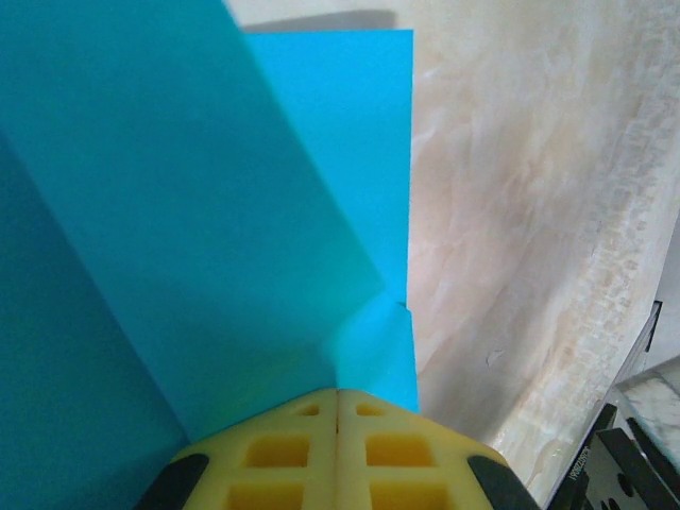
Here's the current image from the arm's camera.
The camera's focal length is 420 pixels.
1. What is the depth value of pixel <389, 424> in metres?
0.075 m.
2. How far is pixel <419, 188> from where the picture was taken in metres?
0.098 m.
3. Given 0.2 m, is pixel <304, 227> nearer the camera than that? True or false?
True.
4. Estimate depth: pixel <583, 481>. Use metres.
0.363 m.
5. Does pixel <643, 386> fall at a range of less than 0.06 m from the camera? True or false?
False.
6. Give me the range from the camera to pixel <394, 204>. Use metres.
0.088 m.
7. How far is pixel <407, 114> from me, looking through this camera in metres?
0.081 m.
